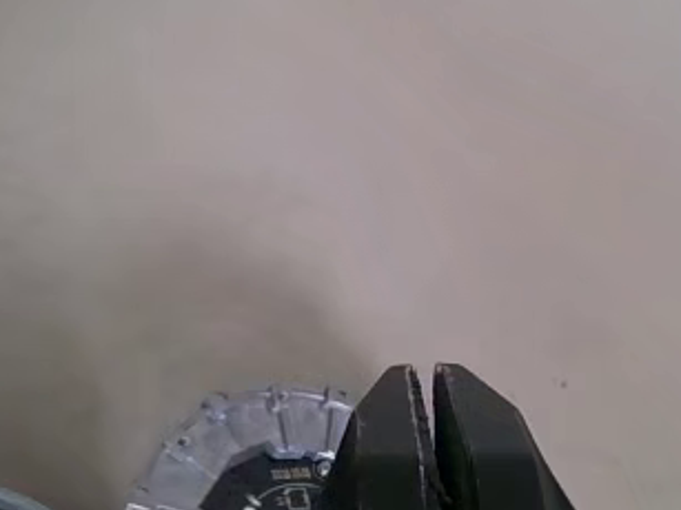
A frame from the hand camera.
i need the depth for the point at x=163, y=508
19cm
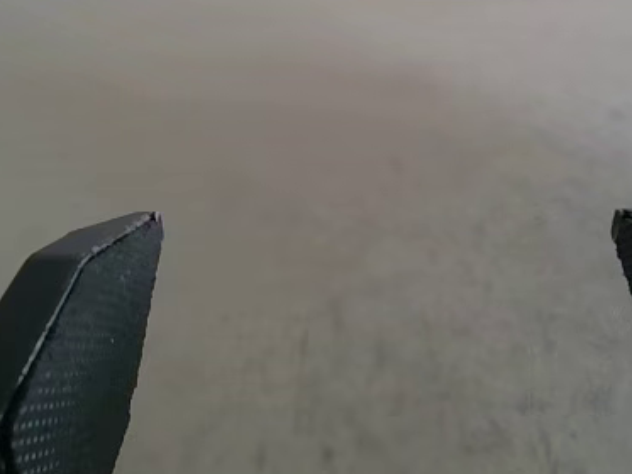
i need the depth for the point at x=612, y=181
27cm
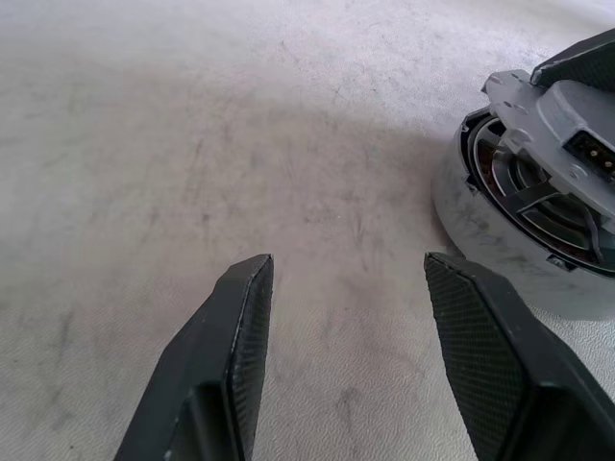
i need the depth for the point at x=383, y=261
14cm
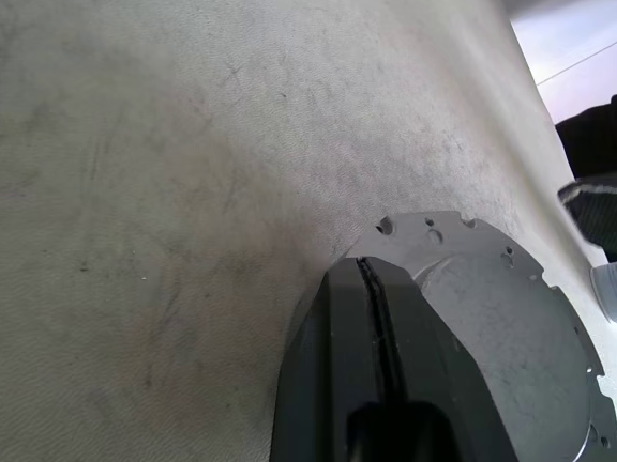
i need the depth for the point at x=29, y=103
8cm
